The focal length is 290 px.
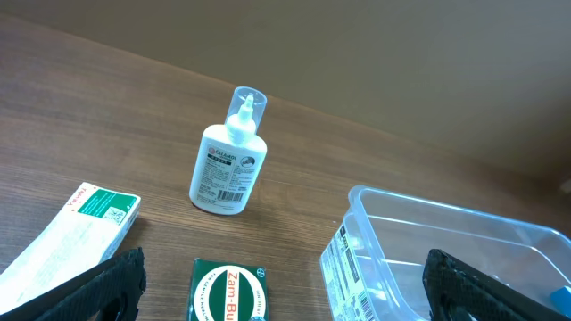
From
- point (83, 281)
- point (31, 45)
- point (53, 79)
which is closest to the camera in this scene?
point (83, 281)

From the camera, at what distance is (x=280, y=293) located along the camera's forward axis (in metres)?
0.270

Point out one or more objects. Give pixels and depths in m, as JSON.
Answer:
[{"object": "green-and-white box", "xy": [76, 226], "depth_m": 0.219}, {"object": "small white bottle", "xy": [225, 165], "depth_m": 0.272}, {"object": "green Zam-Buk box", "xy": [230, 290], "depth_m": 0.225}]

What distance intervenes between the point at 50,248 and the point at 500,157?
955mm

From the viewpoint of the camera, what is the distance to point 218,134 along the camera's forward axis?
26.4 centimetres

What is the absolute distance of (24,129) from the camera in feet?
0.999

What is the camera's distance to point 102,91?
0.406m

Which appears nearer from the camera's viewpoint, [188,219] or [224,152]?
[224,152]

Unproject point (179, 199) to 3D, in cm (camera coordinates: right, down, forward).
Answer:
(-11.5, 4.1, 31.2)

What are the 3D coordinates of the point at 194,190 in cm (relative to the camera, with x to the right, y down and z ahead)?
(-9.7, 3.1, 30.3)

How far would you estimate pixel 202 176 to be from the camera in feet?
0.939

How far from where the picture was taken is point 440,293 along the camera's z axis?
0.282 ft

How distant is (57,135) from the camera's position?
1.032 ft

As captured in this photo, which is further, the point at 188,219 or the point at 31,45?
the point at 31,45

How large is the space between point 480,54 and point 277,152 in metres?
0.488

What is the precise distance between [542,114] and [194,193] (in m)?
0.849

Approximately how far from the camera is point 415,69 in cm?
60.3

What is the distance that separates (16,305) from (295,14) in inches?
20.52
